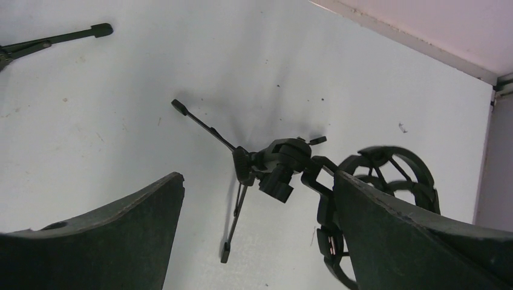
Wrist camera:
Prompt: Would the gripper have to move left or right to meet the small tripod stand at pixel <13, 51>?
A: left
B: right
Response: A

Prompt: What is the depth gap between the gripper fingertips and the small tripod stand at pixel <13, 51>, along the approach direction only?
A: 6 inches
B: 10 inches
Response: A

